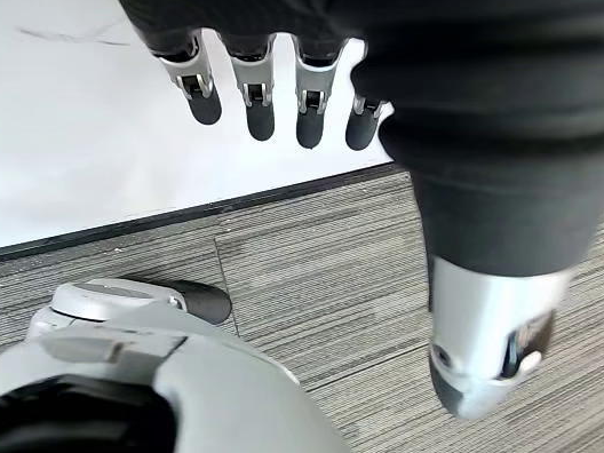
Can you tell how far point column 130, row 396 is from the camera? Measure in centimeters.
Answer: 9.0 centimeters
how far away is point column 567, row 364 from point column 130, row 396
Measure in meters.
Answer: 0.994 meters
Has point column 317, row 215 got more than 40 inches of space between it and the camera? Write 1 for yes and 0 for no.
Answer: 0
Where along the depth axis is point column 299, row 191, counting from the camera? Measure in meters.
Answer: 0.642 meters
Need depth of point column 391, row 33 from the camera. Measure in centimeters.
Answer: 5.3 centimeters
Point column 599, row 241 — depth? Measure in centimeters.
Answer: 87.2 centimeters
